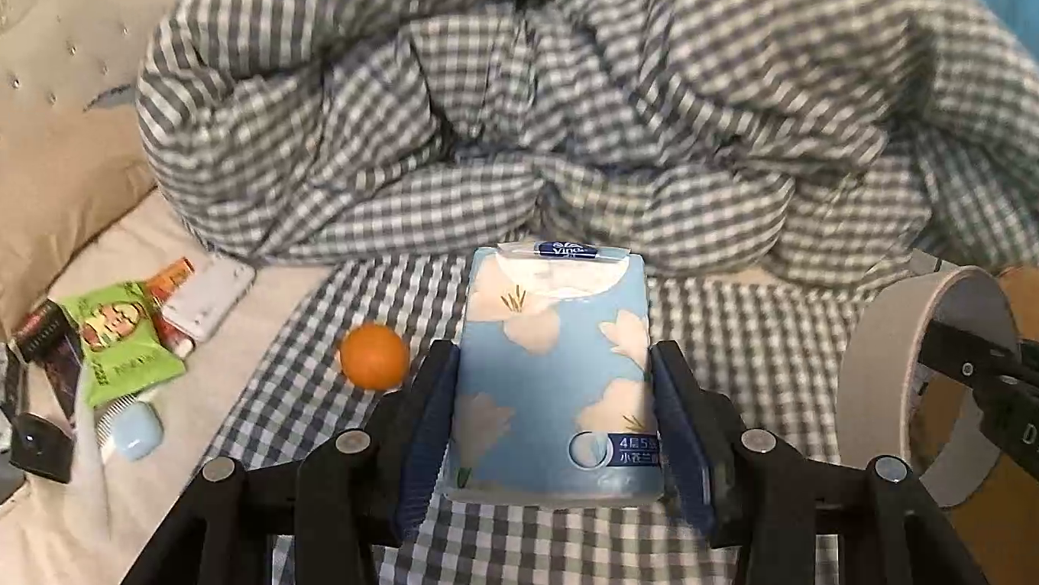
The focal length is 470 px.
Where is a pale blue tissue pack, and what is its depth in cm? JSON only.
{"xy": [551, 417], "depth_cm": 10.4}
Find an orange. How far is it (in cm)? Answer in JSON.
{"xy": [373, 355], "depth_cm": 33.2}
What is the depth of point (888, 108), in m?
0.364
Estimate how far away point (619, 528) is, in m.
0.257
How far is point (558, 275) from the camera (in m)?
0.130
